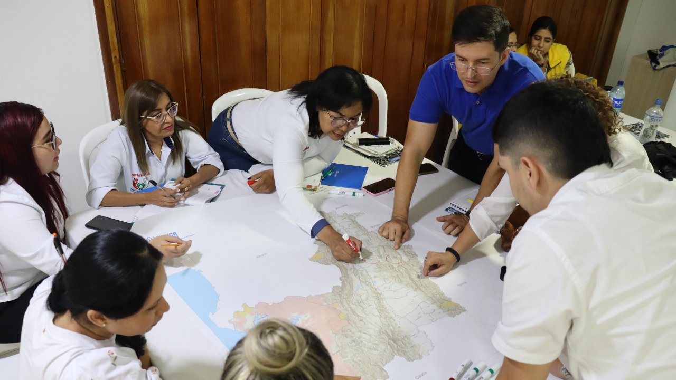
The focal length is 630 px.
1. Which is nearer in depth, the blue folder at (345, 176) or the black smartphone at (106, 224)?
black smartphone
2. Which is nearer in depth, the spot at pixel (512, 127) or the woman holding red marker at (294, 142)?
spot at pixel (512, 127)
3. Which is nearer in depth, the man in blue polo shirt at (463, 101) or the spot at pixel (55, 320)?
spot at pixel (55, 320)
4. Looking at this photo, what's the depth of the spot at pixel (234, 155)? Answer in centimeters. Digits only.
274.1
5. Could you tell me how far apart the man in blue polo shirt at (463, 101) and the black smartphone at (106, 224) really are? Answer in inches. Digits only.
53.5
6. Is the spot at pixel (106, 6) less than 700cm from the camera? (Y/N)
Y
